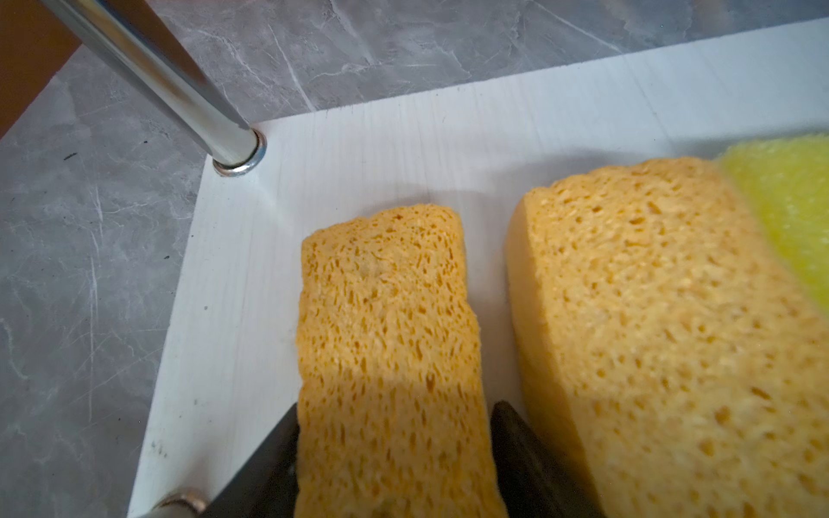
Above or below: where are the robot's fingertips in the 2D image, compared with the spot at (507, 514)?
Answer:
Above
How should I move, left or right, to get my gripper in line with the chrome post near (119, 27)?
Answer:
Left
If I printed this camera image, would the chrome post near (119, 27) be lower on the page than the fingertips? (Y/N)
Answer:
N
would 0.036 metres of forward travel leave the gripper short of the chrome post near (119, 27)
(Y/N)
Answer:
Y
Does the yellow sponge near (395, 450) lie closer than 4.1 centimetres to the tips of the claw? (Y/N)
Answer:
Y
